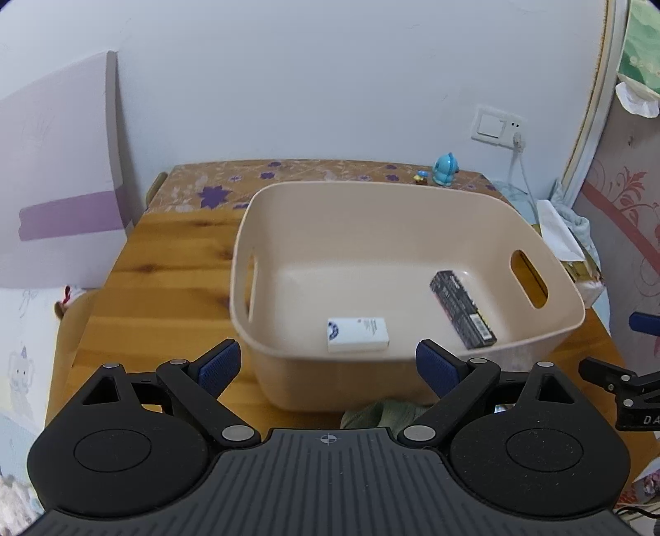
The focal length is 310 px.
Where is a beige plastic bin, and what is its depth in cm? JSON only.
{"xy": [288, 371], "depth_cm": 17.4}
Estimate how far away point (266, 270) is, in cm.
33.1
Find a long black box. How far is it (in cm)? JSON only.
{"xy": [461, 309], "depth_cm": 32.2}
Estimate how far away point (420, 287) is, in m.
0.372
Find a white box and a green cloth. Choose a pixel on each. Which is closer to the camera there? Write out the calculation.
White box: pixel (357, 335), depth ≈ 29.6 cm
Green cloth: pixel (380, 414), depth ≈ 19.9 cm
Compare the depths: 19.9 < 29.6
Closer: green cloth
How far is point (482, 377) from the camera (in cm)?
8.3
